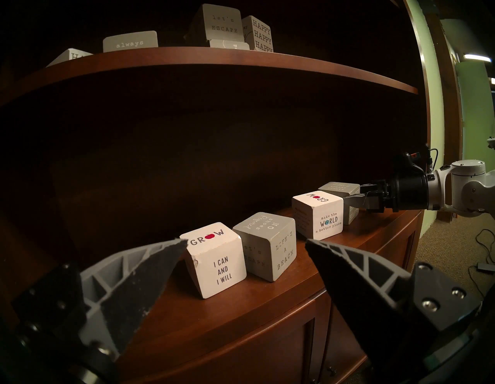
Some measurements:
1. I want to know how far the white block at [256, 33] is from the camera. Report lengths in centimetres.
33.9 centimeters
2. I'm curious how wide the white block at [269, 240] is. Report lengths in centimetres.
8.9 centimeters
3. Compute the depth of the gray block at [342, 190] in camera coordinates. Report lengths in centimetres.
40.4 centimeters
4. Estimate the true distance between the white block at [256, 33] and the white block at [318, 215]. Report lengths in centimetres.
37.9 centimeters
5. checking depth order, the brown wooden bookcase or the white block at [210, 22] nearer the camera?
the white block
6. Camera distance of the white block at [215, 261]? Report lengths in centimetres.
25.6 centimeters
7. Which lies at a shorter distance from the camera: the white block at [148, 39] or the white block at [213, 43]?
the white block at [148, 39]
